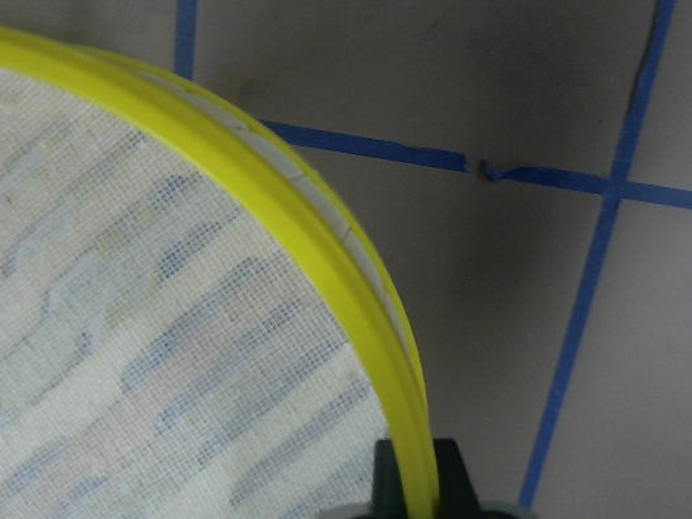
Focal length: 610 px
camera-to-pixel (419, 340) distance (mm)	362
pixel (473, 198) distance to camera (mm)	334
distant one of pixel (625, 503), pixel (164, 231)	pixel (625, 503)
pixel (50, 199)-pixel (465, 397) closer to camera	pixel (50, 199)
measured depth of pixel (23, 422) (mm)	180
